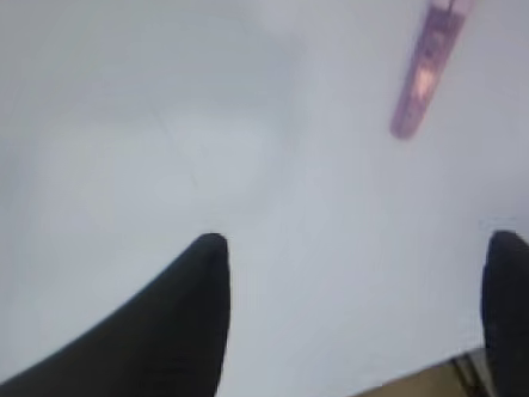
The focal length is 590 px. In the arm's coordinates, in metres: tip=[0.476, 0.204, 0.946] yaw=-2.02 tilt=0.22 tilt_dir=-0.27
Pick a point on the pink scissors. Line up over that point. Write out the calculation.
Pink scissors: pixel (451, 12)
Spot straight below the gripper: (365, 134)
Error right in the picture ~ 0.042 m
Error up in the picture ~ 0.061 m
Picture right, in the arm's axes = (cos(yaw), sin(yaw)) = (cos(-2.02), sin(-2.02)) = (-0.434, -0.901)
Picture up, in the arm's axes = (-sin(yaw), cos(yaw)) = (0.901, -0.434)
Move = error right * picture right + error up * picture up = 0.042 * (-0.434, -0.901) + 0.061 * (0.901, -0.434) = (0.037, -0.064) m
New position = tip + move = (0.476, 0.204) + (0.037, -0.064) = (0.513, 0.140) m
Distance to move = sqrt(0.037**2 + (-0.064)**2) = 0.074 m
Lined up already (within 0.02 m)? 0.074 >= 0.02, so no
